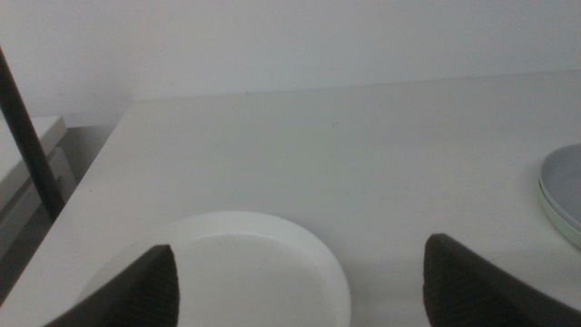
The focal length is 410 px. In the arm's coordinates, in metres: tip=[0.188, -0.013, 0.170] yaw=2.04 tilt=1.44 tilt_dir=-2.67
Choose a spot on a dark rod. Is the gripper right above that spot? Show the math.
Dark rod: at (13, 107)
Going straight down, the gripper lands: below the picture
Error right in the picture ≈ -0.252 m
Error up in the picture ≈ 0.258 m
Picture right, in the arm's axes = (cos(yaw), sin(yaw)) = (cos(2.04), sin(2.04)) = (-0.452, 0.892)
Picture up, in the arm's axes = (-sin(yaw), cos(yaw)) = (-0.892, -0.452)
Move = error right · picture right + error up · picture up = -0.252 · (-0.452, 0.892) + 0.258 · (-0.892, -0.452) = (-0.116, -0.341) m
New position = tip + move = (0.188, -0.013) + (-0.116, -0.341) = (0.072, -0.354) m
Distance to move = √((-0.116)² + (-0.341)²) = 0.360 m
Lined up (within 0.02 m)? 0.360 ≥ 0.02, so no
